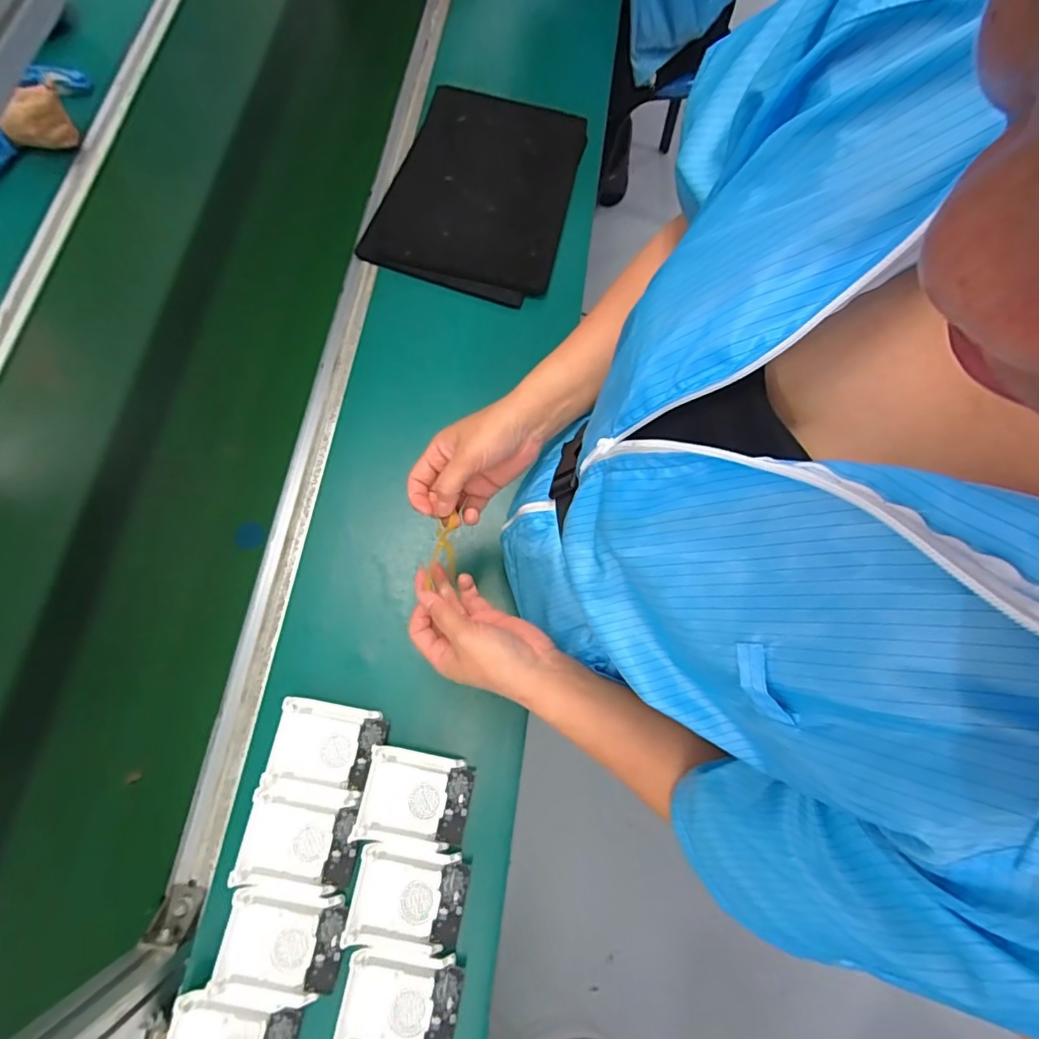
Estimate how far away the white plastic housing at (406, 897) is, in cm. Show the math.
Edge pixels: (351, 897), (466, 897)
Physical size ≈ 11.6 cm
Apparent size = 466 - 351 = 115 px
Focal length ≈ 540 px
Distance from the camera = focal length · physical size / apparent size = 540 · 11.6 / 115 = 54.5 cm
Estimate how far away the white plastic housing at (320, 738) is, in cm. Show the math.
Edge pixels: (279, 720), (385, 741)
Physical size ≈ 11.7 cm
Apparent size = √((385 - 279)² + (741 - 720)²) = 108 px
Distance from the camera = focal length · physical size / apparent size = 540 · 11.7 / 108 = 58.5 cm
